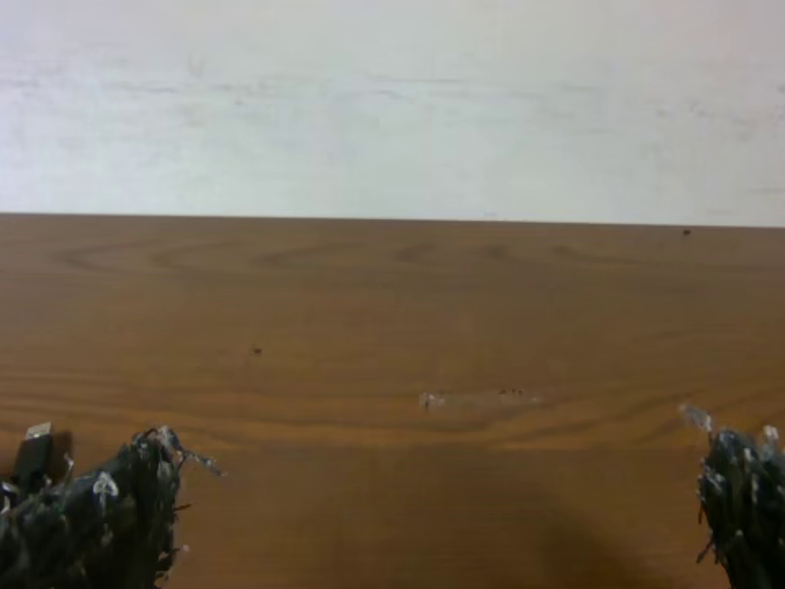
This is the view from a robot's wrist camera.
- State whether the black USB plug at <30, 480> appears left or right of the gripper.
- left
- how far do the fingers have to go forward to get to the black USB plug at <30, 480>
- 135 mm
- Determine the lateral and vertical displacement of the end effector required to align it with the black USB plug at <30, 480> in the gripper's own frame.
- left: 207 mm, down: 131 mm
